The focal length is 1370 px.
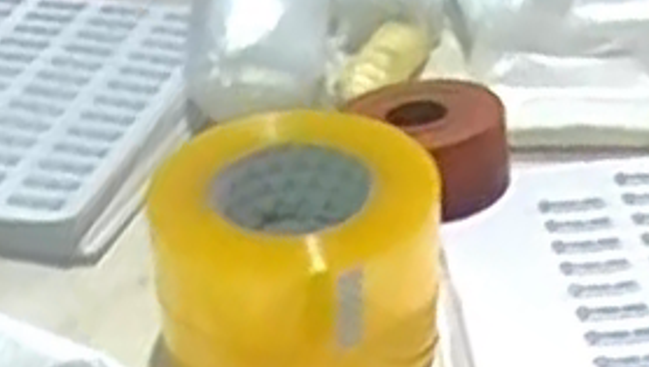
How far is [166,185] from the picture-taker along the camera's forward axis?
0.642 metres

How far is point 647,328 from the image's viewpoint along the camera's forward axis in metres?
0.675

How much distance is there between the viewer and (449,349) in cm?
67.5

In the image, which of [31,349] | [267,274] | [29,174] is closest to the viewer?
[31,349]

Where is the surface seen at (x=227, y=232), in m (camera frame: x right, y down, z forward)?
(-0.046, 0.023, 0.650)

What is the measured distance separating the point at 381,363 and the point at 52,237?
0.221 meters

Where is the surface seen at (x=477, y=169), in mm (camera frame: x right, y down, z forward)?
(86, -8, 773)

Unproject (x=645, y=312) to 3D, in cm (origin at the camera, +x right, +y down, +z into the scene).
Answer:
(16.3, 6.5, 68.8)

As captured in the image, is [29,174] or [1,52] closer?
[29,174]

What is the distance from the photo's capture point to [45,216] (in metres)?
0.774

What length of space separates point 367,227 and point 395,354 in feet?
0.209

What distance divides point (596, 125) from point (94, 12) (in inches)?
14.66

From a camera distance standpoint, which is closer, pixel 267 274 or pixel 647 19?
pixel 267 274

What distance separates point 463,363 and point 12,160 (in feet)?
1.055

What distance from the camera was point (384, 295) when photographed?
0.666 m

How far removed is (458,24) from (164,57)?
0.700ft

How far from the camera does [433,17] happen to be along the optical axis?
0.981 m

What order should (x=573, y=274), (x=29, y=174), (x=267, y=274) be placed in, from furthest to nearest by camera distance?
(x=29, y=174) > (x=573, y=274) > (x=267, y=274)

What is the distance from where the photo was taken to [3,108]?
2.883ft

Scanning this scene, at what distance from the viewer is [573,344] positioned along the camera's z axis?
2.209 ft

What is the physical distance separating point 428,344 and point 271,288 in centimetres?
9.5

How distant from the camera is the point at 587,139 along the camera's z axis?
2.763 feet

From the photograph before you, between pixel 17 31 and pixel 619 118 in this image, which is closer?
pixel 619 118
